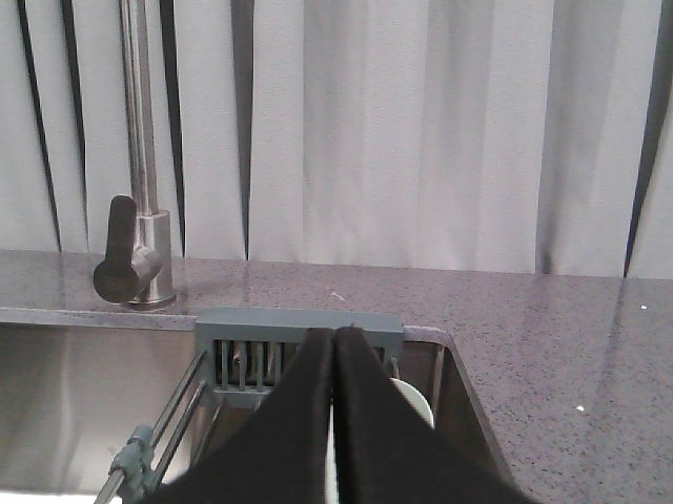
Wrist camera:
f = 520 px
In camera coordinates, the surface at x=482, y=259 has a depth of 0.667 m.
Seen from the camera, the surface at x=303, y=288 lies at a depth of 0.604 m.
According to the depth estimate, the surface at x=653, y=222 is 0.645 m from the camera.
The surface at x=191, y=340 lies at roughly 0.510 m from the camera.
